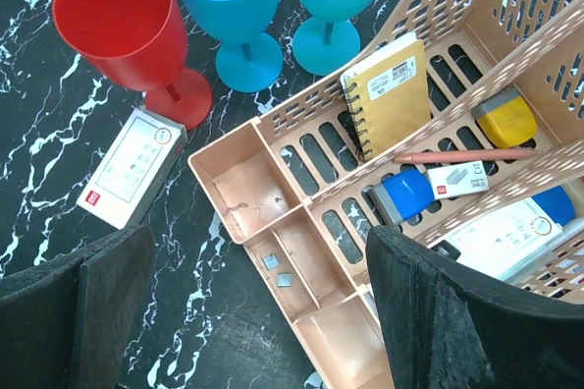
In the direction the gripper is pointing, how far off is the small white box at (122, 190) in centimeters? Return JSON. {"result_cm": 15.6}
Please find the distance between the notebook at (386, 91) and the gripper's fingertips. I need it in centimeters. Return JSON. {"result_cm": 24.5}
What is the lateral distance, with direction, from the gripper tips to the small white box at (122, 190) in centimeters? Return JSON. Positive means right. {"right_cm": -13.8}
